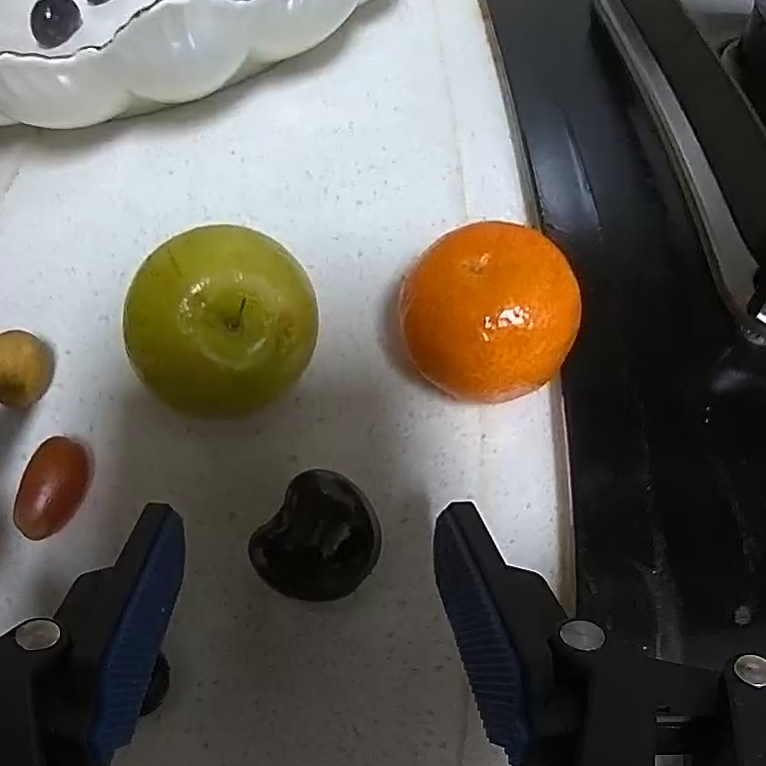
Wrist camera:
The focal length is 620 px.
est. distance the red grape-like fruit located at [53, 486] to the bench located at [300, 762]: 9.3 centimetres.
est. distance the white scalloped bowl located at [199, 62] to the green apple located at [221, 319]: 10.7 centimetres.
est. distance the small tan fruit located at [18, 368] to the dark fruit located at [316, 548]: 10.4 centimetres.
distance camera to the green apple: 13.5 centimetres.
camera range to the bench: 11.9 centimetres.
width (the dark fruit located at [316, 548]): 2.4 centimetres.
